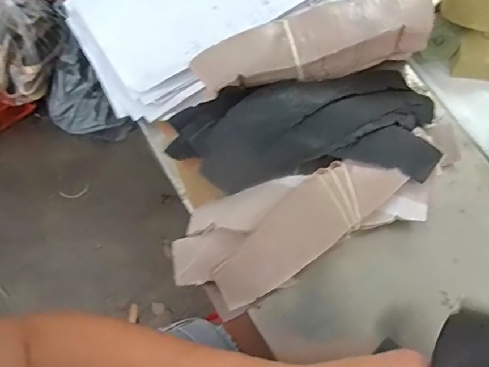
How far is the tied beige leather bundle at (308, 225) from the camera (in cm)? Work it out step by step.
Endpoints: (175, 282), (455, 138)
True span ≈ 24.2 cm
Apparent span = √((455 - 175)² + (282 - 138)²) = 315 px
Focal length ≈ 420 px
Distance from the camera = focal length · true span / apparent span = 420 · 24.2 / 315 = 32.3 cm
